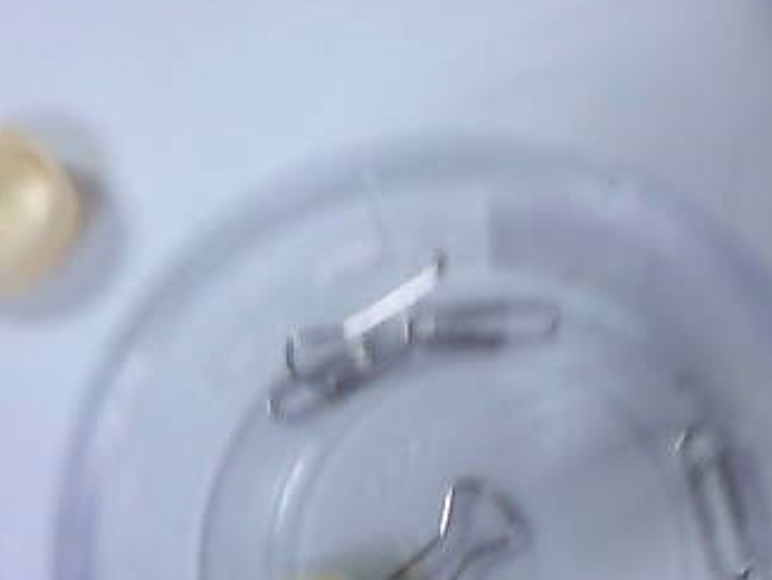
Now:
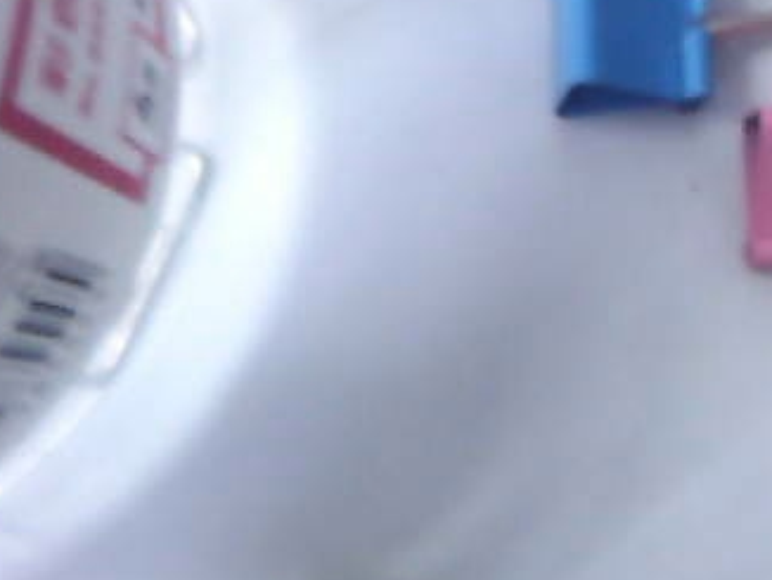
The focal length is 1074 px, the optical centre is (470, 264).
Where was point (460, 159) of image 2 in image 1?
out of view
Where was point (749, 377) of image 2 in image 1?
out of view
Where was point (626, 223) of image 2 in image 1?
out of view
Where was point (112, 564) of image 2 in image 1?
out of view
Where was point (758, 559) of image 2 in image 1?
out of view
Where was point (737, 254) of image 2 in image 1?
out of view
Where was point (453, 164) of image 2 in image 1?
out of view
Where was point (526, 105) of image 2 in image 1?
out of view
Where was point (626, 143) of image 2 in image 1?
out of view
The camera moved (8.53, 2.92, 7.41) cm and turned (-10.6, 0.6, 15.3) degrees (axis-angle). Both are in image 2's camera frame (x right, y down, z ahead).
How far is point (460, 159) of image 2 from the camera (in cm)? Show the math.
In image 1: out of view, so can't triangulate
Depth by eye ≈ 11.5 cm
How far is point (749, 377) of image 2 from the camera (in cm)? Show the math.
In image 1: out of view, so can't triangulate
Depth by eye ≈ 10.9 cm
